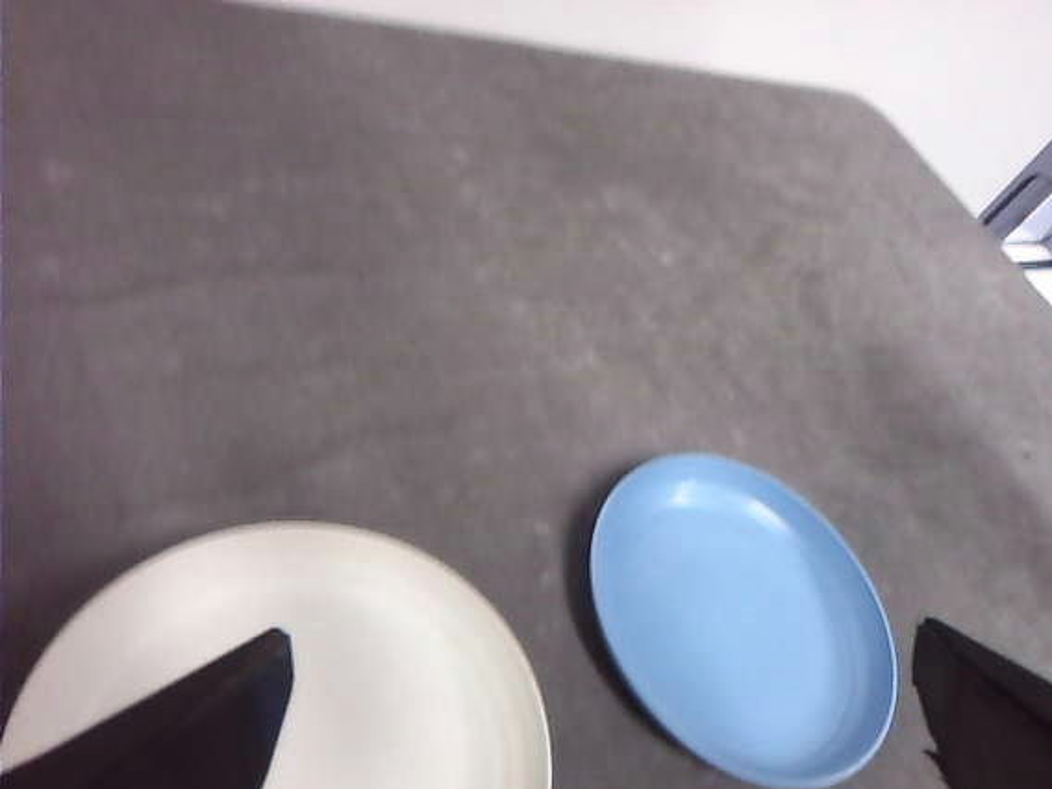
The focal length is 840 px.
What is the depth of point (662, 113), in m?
0.84
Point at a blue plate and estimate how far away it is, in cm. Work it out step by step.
Pixel: (741, 615)
Endpoints: (631, 470), (851, 773)
Span in pixels = sqrt((851 - 631)**2 + (773 - 470)**2) = 374 px
Physical span ~ 20.2 cm
Distance = focal length * physical span / span in pixels = 840 * 20.2 / 374 = 45.4 cm
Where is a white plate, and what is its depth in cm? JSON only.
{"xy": [350, 713], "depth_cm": 36.9}
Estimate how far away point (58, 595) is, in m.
0.35
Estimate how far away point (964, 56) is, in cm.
113.7
